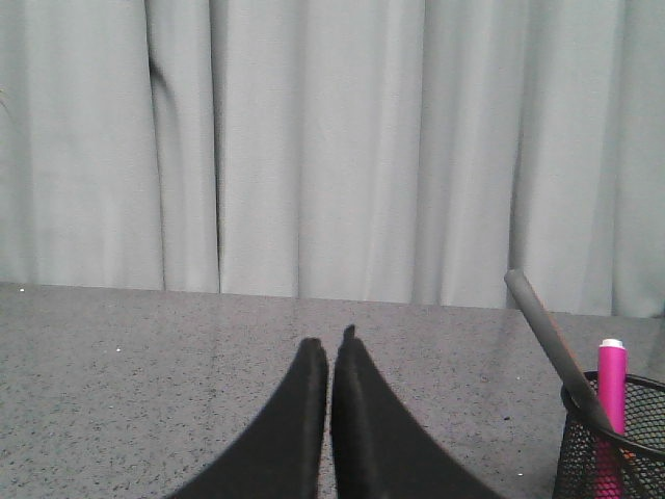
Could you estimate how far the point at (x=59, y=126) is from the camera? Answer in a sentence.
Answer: The picture puts the point at (x=59, y=126) at a depth of 63.9 centimetres.
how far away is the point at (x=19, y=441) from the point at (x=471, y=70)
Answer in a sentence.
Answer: The point at (x=471, y=70) and the point at (x=19, y=441) are 59.5 centimetres apart.
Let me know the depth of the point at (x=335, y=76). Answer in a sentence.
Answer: The range from the camera to the point at (x=335, y=76) is 66.8 centimetres.
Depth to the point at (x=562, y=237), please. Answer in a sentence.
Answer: The point at (x=562, y=237) lies at roughly 70.2 centimetres from the camera.
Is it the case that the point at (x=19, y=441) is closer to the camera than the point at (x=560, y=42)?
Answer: Yes
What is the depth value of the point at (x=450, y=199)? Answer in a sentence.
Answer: In this image, the depth of the point at (x=450, y=199) is roughly 69.0 centimetres.
